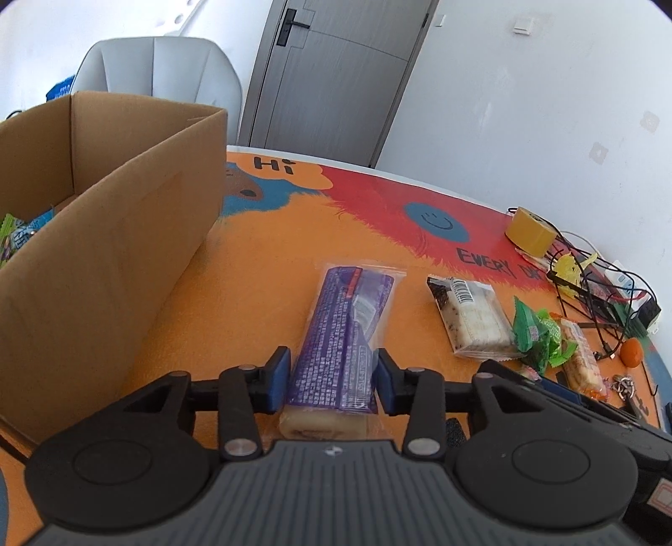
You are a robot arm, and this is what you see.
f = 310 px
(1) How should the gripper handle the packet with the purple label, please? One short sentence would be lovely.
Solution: Grip it gently by its sides so the soft-looking contents aren't crushed.
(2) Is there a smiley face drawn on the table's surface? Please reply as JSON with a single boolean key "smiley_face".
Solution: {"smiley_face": true}
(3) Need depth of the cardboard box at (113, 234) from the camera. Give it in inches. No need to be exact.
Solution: 3 inches.
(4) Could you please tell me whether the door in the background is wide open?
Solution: No, it's closed.
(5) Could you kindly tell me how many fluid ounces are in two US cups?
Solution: 16 fluid ounces
